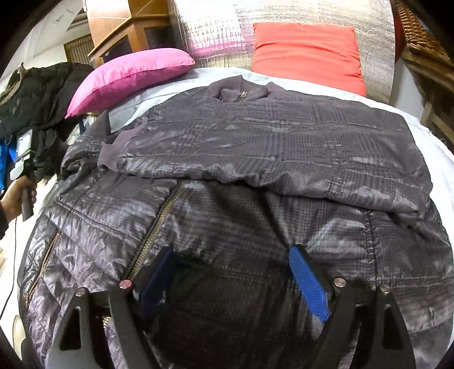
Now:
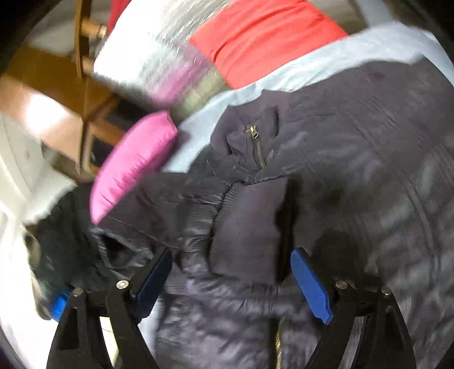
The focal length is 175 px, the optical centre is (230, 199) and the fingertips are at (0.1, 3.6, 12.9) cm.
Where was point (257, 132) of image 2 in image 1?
[246, 95]
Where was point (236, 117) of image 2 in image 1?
[238, 84]
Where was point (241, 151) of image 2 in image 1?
[225, 99]
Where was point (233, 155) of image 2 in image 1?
[218, 99]
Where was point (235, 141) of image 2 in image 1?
[226, 93]
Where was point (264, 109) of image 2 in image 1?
[261, 88]
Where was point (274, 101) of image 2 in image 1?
[272, 89]
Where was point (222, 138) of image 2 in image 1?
[219, 88]
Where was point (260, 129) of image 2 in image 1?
[249, 95]
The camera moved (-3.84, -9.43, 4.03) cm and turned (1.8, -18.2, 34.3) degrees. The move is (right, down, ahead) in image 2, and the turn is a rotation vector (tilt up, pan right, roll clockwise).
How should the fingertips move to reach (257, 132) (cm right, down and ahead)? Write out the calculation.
In image 1: (246, 95)
Lens distortion: too large to triangulate
Depth by eye ~ 24.0 cm
Right of the camera ~ 3.9 cm
Down from the camera ~ -9.7 cm
Offset = (right, down, depth) - fingertips = (3.9, -9.7, 24.0) - (0.1, 3.6, 12.9) = (3.8, -13.3, 11.1) cm
Between the fingers? no
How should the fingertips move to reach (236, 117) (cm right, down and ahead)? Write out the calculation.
In image 1: (238, 84)
Lens distortion: too large to triangulate
Depth by eye ~ 30.6 cm
Right of the camera ~ 1.1 cm
Down from the camera ~ -15.4 cm
Offset = (right, down, depth) - fingertips = (1.1, -15.4, 30.6) - (0.1, 3.6, 12.9) = (1.0, -19.0, 17.7) cm
Between the fingers? no
